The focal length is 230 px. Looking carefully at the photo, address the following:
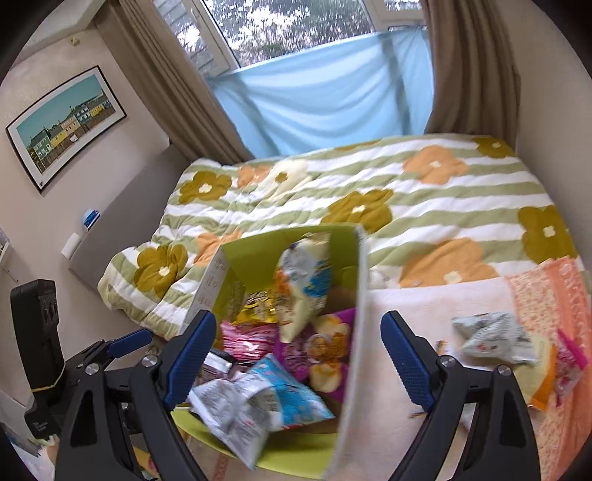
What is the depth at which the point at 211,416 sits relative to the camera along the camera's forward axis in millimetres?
173

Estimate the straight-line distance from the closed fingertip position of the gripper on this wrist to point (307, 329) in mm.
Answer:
145

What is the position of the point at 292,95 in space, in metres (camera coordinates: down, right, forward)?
(-0.956, -0.028, 1.147)

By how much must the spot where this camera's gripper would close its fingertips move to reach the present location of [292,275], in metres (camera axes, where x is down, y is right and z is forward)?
(-0.011, -0.006, 0.115)

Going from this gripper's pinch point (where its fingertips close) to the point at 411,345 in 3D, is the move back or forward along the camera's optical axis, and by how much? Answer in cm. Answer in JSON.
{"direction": "back", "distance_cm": 4.6}

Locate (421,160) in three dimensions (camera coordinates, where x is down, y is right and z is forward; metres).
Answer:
(-0.384, 0.528, 0.798)

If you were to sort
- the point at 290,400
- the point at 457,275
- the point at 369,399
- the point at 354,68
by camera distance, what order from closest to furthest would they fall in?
the point at 290,400 < the point at 369,399 < the point at 457,275 < the point at 354,68

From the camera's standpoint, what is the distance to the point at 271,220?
0.913 metres

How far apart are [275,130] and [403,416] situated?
1569 millimetres

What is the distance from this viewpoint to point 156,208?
110.4cm

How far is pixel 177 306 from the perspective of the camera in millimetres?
757

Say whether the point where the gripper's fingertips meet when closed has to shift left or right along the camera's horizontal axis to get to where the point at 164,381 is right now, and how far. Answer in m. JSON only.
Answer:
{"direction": "left", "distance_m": 0.051}

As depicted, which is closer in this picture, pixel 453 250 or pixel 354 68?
pixel 453 250

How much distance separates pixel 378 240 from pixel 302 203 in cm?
38.0

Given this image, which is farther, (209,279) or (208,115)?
(208,115)

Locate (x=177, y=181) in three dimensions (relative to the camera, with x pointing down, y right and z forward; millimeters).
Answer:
(-450, -763, 1251)

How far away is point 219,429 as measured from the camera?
162 mm

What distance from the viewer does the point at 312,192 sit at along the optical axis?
0.932m

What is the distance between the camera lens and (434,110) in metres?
0.847

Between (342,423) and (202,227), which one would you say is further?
(202,227)

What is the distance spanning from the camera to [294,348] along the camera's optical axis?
258 millimetres

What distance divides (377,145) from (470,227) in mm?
617

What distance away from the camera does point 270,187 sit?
1045 millimetres

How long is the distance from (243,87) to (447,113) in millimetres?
1224

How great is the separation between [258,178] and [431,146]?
0.888 m

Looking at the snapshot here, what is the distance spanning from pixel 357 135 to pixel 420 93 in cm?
52.2

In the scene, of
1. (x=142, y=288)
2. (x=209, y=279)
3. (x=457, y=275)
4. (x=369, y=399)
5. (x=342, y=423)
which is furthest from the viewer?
(x=142, y=288)
